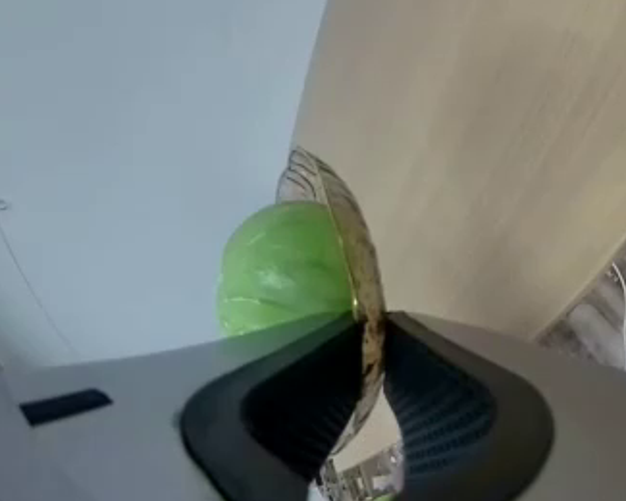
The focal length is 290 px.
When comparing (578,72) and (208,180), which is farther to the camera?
(208,180)

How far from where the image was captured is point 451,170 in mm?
263

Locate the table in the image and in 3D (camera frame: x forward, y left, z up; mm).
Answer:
(540, 93), at (155, -171, 112)

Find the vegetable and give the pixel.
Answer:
[274, 268]

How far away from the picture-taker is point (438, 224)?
290 millimetres

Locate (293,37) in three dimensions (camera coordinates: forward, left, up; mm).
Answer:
(760, 86, 653)

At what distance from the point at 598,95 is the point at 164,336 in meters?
2.263

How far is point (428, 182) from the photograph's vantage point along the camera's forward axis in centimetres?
30.0

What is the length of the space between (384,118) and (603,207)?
0.327m

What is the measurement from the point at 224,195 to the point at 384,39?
3.084 ft

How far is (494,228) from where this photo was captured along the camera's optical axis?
0.219 m

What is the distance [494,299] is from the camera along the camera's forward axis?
0.224 m

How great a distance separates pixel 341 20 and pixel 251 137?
1.812 ft

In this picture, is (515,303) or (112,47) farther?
(112,47)

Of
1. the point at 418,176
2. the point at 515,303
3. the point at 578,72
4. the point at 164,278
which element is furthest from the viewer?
the point at 164,278

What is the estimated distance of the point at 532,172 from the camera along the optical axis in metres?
0.175

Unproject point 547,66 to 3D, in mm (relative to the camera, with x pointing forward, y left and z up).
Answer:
(143, -174, 131)

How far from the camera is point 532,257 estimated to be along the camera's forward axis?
0.184 metres

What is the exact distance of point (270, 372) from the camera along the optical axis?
0.076 metres
